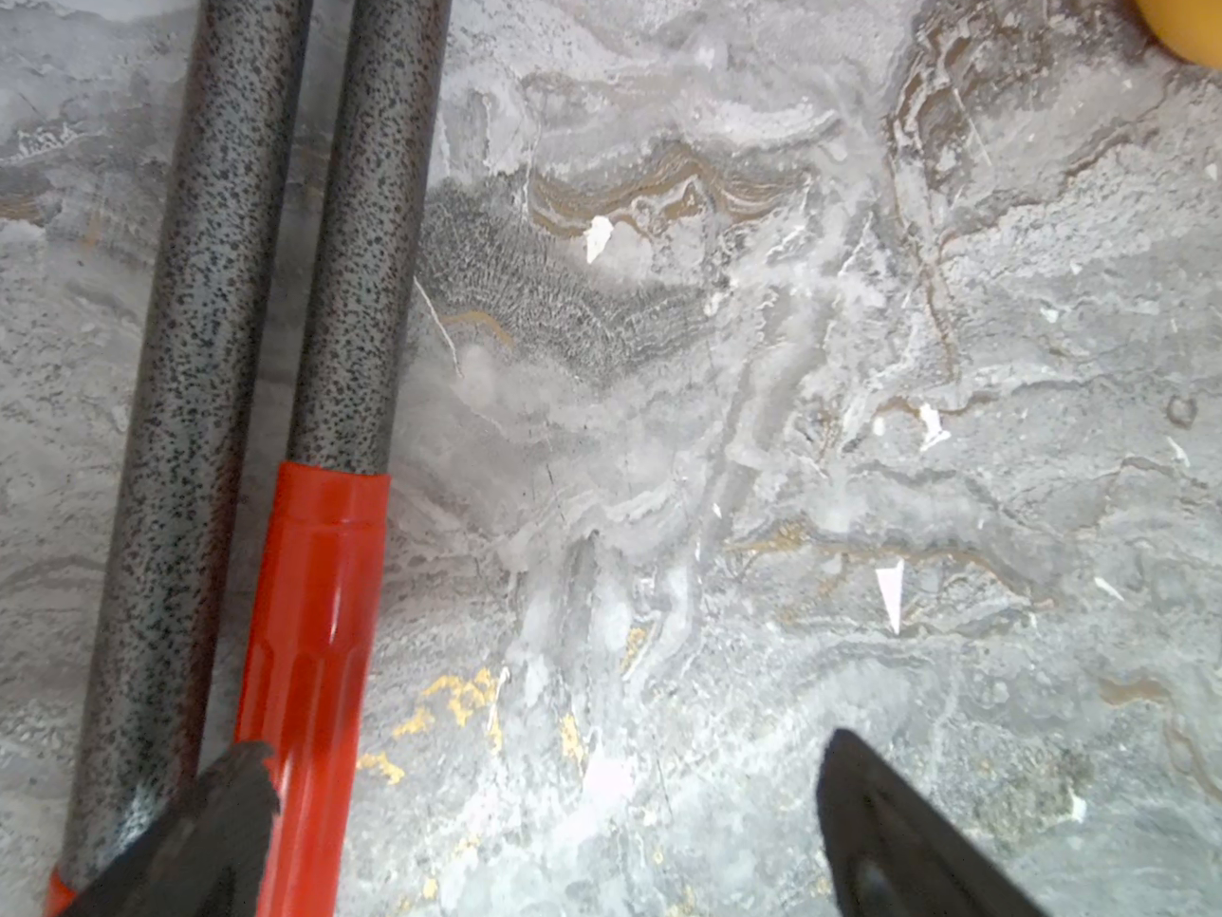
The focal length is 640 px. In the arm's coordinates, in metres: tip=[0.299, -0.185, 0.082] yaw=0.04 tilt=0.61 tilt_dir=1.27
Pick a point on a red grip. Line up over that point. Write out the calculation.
Red grip: at (323, 554)
Where the gripper would land: (483, 639)
Error right in the picture ≈ -0.036 m
Error up in the picture ≈ 0.023 m
Picture right, in the arm's axes = (cos(yaw), sin(yaw)) = (cos(0.04), sin(0.04)) = (0.999, 0.040)
Picture up, in the arm's axes = (-sin(yaw), cos(yaw)) = (-0.040, 0.999)
Move = error right · picture right + error up · picture up = -0.036 · (0.999, 0.040) + 0.023 · (-0.040, 0.999) = (-0.037, 0.022) m
New position = tip + move = (0.299, -0.185) + (-0.037, 0.022) = (0.262, -0.163) m
Distance to move = √((-0.037)² + 0.022²) = 0.043 m
Lined up already (within 0.02 m)? 0.043 ≥ 0.02, so no
